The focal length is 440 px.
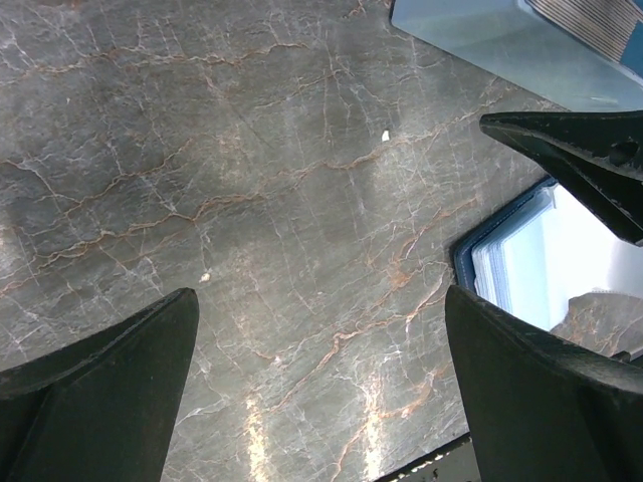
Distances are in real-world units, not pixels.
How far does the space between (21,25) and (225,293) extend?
117 mm

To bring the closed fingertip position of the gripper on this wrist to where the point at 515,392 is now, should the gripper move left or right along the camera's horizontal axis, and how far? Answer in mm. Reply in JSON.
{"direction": "right", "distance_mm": 43}

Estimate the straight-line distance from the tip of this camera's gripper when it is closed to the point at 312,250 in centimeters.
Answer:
5.9

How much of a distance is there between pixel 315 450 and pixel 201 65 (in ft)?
0.667

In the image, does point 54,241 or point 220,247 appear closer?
point 54,241

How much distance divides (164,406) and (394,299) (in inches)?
5.85

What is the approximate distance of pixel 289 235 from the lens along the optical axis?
0.198 m

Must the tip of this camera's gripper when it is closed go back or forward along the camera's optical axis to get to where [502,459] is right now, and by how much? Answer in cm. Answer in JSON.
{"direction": "back", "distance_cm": 4.8}

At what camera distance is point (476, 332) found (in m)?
0.117

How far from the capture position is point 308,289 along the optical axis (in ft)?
0.692

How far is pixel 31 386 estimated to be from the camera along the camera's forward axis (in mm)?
70

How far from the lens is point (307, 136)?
7.48 inches

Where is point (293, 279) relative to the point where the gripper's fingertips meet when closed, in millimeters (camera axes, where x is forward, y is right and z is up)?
(56, -12, 1)

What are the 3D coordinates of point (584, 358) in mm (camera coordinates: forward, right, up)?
(85, 52, -23)

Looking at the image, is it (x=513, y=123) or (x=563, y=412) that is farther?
(x=513, y=123)

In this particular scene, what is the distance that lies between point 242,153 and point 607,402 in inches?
5.88

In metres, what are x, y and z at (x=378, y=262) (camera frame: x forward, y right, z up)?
(0.228, 0.030, -0.011)

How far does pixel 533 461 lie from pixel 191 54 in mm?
162

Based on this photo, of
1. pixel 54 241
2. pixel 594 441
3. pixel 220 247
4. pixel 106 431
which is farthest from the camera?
pixel 220 247

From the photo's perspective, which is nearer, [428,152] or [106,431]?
[106,431]

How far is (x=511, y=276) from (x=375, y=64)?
0.151 meters

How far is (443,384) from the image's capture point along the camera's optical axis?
28.2 centimetres

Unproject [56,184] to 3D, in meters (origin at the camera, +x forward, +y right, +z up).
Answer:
(0.149, -0.091, 0.020)

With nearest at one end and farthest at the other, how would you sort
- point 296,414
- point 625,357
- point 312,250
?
point 312,250, point 296,414, point 625,357

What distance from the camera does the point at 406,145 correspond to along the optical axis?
0.218m

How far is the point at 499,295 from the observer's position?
0.862ft

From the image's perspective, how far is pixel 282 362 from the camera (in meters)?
0.214
